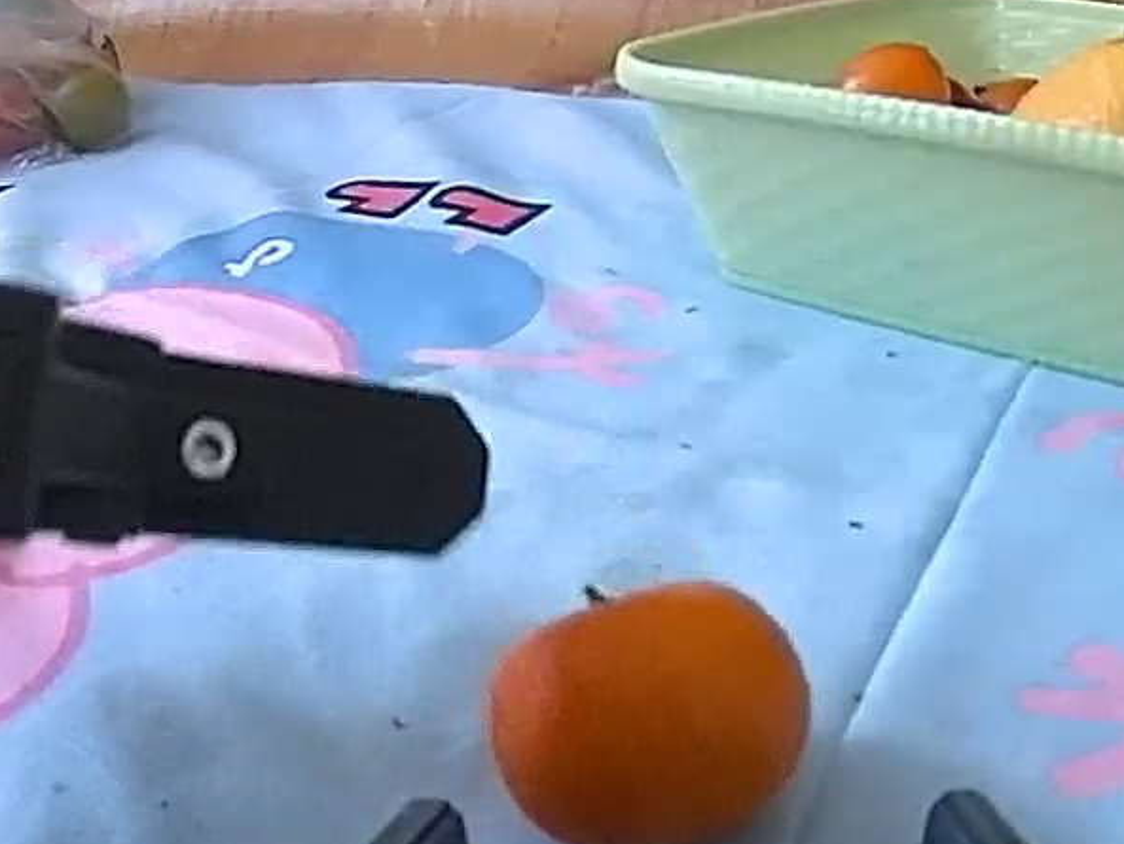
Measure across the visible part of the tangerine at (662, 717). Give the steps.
Actual span ≈ 3.6 cm
Edges: (502, 775), (801, 668)
Apparent span = √((801 − 502)² + (775 − 668)²) = 318 px
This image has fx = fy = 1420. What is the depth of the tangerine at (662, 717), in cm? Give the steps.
Depth = focal length × actual span ÷ apparent span = 1420 × 3.6 ÷ 318 = 16.1 cm
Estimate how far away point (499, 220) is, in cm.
38.8
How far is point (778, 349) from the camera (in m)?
0.302
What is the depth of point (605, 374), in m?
0.296
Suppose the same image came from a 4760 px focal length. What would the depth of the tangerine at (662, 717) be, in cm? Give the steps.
Depth = focal length × actual span ÷ apparent span = 4760 × 3.6 ÷ 318 = 53.9 cm
